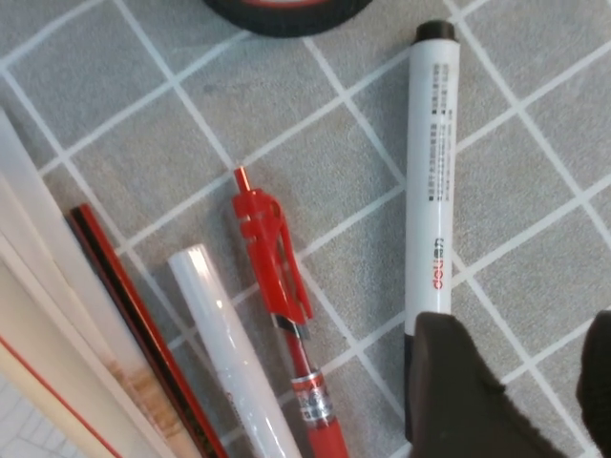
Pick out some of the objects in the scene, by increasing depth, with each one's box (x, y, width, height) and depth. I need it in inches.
1. white paper stack: [0, 108, 200, 350], 7.5 in
2. white glue stick tube: [405, 20, 55, 421], 7.6 in
3. white glue stick tube: [169, 245, 133, 213], 7.7 in
4. red pen: [233, 167, 115, 291], 7.8 in
5. red and black pencil: [67, 204, 160, 254], 8.0 in

